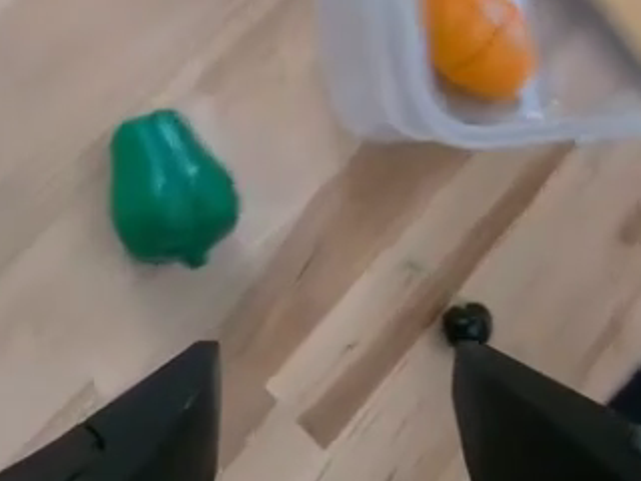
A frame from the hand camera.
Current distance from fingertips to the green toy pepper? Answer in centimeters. 13.3
